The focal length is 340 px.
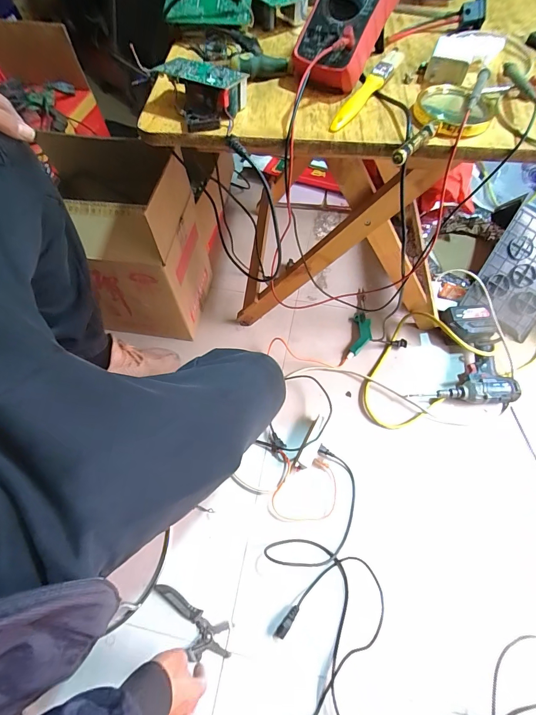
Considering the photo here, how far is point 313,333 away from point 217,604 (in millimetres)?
632

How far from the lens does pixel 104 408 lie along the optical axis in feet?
1.193

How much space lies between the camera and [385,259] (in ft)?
2.340

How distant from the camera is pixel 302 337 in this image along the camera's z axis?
89.6 centimetres

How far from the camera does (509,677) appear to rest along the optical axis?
57.5 centimetres

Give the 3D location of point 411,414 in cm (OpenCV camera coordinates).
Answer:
(33.7, 13.3, 78.9)

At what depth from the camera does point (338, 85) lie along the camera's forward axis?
419 mm

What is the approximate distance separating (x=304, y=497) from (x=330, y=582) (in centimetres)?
15.7

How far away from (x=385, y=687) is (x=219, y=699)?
282 millimetres

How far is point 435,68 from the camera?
0.426m

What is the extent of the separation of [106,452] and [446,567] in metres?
0.687

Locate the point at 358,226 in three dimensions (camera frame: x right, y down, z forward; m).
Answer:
(0.160, -0.233, 0.599)

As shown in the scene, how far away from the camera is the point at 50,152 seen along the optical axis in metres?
0.697

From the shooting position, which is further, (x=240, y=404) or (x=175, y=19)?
(x=175, y=19)

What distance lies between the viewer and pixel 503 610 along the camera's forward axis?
0.628 metres

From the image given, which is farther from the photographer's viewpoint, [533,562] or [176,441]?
[533,562]

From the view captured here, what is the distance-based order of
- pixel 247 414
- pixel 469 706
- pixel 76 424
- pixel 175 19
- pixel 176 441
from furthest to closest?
1. pixel 469 706
2. pixel 175 19
3. pixel 247 414
4. pixel 176 441
5. pixel 76 424

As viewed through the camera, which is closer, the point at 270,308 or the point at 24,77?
the point at 270,308

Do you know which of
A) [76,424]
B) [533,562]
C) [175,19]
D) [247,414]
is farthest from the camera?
[533,562]

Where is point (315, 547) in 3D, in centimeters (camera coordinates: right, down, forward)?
(9.5, 37.7, 67.0)

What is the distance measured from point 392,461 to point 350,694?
0.408m

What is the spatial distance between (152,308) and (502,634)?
3.104ft

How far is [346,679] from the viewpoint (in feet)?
1.875
